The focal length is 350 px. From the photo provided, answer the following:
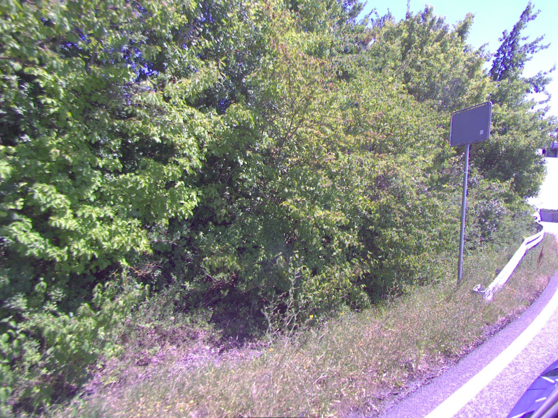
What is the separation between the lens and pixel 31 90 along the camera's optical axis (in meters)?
3.44

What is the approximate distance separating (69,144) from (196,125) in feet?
4.70

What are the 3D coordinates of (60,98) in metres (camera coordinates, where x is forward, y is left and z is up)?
(3.55, 2.27, 1.11)

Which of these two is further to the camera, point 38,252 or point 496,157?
point 496,157

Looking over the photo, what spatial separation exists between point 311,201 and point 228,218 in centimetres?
145

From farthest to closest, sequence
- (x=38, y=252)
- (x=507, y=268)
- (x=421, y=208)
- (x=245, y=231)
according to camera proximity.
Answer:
1. (x=507, y=268)
2. (x=421, y=208)
3. (x=245, y=231)
4. (x=38, y=252)

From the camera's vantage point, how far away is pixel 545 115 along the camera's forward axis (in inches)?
553

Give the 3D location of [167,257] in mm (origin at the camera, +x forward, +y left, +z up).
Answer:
(5532, 1797, -754)

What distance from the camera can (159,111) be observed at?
4.20 metres

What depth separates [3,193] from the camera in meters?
3.29

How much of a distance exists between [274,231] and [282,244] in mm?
257

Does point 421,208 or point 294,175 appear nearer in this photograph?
point 294,175

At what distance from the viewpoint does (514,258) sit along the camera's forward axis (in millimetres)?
7182

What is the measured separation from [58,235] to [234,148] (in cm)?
268

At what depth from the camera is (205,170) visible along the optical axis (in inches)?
229

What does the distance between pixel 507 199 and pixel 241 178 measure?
10777 millimetres

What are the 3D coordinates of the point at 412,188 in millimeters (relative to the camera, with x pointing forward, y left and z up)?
(6395, -2450, 370)

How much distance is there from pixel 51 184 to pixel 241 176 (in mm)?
2220

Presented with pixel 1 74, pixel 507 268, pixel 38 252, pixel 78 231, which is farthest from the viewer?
pixel 507 268

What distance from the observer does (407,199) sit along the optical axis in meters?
5.92

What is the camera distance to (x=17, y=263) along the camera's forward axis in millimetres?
3362

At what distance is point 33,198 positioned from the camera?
3000 mm
